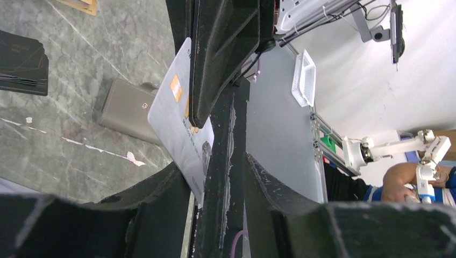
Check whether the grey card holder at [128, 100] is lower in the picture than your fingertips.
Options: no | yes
no
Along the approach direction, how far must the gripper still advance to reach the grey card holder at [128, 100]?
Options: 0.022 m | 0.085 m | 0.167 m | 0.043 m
0.167 m
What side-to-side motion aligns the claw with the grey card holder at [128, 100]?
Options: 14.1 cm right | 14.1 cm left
14.1 cm left
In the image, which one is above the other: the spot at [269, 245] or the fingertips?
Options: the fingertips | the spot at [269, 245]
the fingertips
